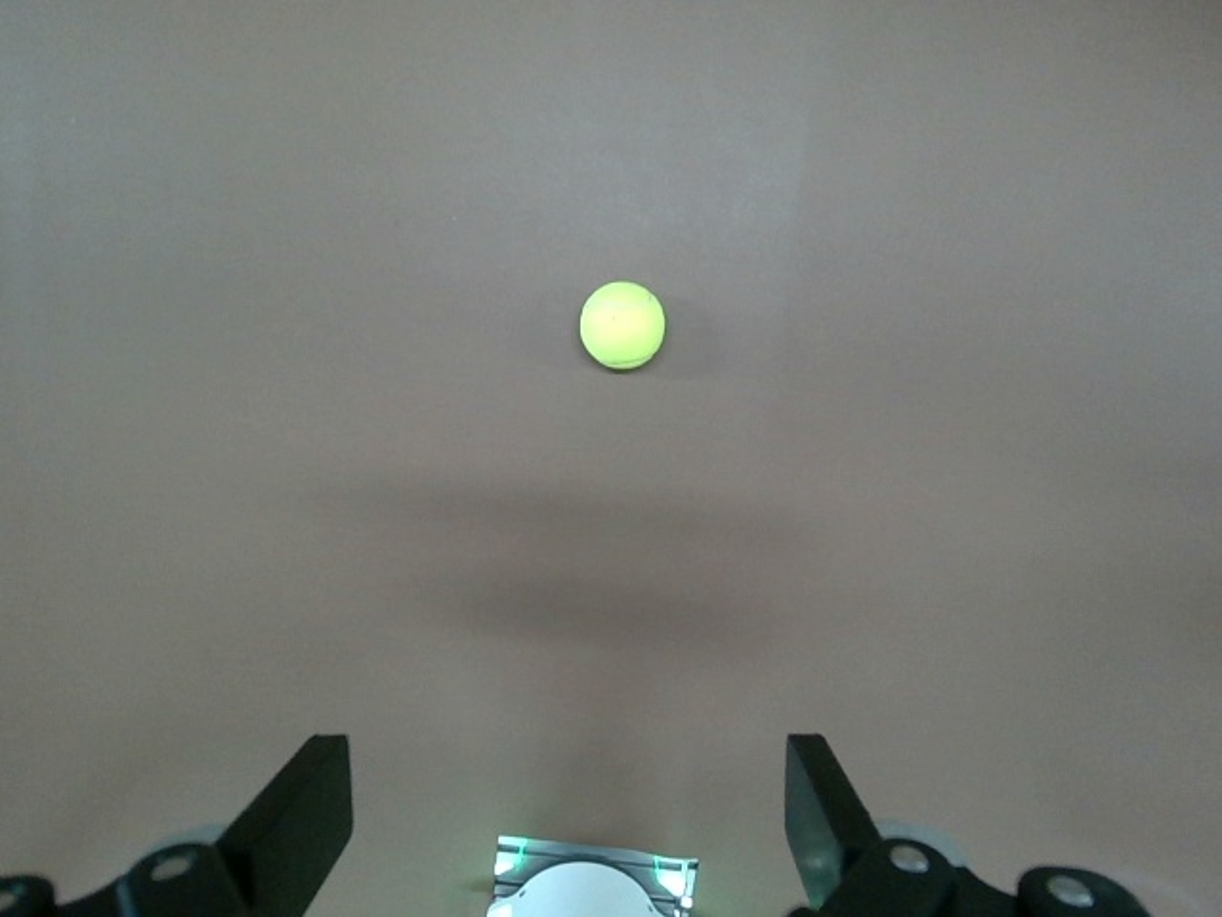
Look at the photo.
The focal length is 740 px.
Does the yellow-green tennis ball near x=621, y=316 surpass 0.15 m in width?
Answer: No.
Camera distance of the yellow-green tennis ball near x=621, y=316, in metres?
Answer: Around 0.556 m.
